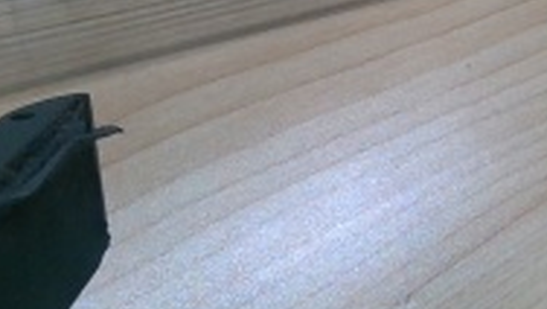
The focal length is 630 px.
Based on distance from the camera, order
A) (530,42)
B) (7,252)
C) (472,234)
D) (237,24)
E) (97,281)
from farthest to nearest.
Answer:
1. (530,42)
2. (237,24)
3. (472,234)
4. (97,281)
5. (7,252)

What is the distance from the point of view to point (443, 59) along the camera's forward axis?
197mm

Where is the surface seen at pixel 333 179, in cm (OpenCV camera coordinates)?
(1.6, 0.6, 16.5)

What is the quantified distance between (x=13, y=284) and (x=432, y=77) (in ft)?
0.481

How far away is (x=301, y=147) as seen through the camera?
0.169 m

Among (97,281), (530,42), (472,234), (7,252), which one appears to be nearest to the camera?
(7,252)

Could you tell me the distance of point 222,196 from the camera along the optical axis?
0.514ft

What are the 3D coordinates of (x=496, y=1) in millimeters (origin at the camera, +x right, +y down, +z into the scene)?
(80, -55, 219)

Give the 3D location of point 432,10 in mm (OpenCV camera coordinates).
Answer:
(54, -49, 210)

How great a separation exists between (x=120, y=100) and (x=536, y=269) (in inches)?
4.59

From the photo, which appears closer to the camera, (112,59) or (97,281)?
(97,281)

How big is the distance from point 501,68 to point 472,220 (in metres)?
0.062

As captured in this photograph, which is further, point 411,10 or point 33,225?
point 411,10

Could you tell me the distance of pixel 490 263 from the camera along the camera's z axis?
158 millimetres

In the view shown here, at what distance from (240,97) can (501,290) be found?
0.278 ft

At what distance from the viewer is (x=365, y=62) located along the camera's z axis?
0.624 ft

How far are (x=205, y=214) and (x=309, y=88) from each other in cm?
5.0

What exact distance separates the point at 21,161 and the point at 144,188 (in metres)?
0.075

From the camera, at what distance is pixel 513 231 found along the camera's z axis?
0.165 m

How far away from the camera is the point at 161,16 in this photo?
186mm

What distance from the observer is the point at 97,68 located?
0.172m

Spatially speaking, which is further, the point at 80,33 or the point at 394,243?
the point at 80,33

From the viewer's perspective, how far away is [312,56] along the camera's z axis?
0.616 ft
